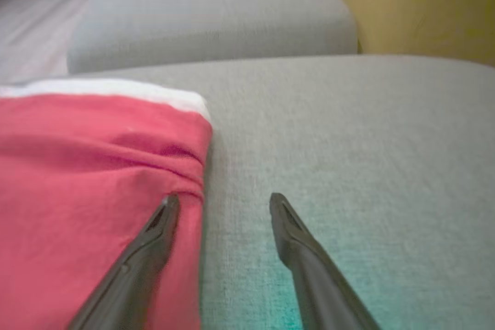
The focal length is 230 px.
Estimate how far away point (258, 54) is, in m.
0.391
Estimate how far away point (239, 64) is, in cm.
23.6
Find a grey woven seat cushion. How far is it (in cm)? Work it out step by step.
Location: (134, 33)
Edges: (72, 37), (352, 17)
Size in the image = √((352 − 72)² + (37 − 17)²) = 281 px
Real size ≈ 51.5 cm
Distance = focal length × real size / size in the image = 230 × 51.5 / 281 = 42.2 cm
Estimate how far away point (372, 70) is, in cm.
21.6
